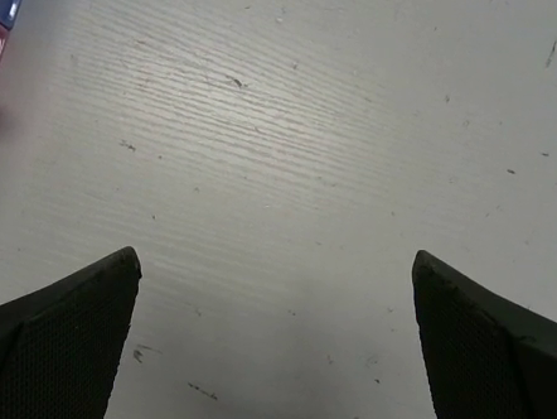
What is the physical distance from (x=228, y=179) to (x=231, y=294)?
5.7 cm

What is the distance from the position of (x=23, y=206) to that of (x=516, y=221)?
0.819 feet

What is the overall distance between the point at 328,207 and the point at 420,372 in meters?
0.099

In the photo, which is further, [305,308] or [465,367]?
[305,308]

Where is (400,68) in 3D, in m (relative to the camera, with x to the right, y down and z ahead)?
(0.063, -0.073, 0.253)

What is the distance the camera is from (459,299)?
0.106 metres

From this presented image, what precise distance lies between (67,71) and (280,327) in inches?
6.42

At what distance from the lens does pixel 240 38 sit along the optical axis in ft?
0.811

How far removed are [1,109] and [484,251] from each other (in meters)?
0.252

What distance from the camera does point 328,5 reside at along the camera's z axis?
251 millimetres

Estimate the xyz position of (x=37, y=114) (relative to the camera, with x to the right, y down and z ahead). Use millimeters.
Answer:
(-116, -46, 240)

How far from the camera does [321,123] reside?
250 millimetres

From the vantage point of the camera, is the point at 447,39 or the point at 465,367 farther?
the point at 447,39

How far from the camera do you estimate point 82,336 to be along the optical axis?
11.2cm

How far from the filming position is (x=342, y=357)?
25.1 cm

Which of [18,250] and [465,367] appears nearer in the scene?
[465,367]

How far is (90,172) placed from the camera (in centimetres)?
24.2

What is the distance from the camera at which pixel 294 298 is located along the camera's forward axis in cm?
24.9

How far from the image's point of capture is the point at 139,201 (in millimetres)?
243

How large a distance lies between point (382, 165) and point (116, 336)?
16.4cm

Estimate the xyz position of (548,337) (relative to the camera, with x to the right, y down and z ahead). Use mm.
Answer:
(46, 22, 82)
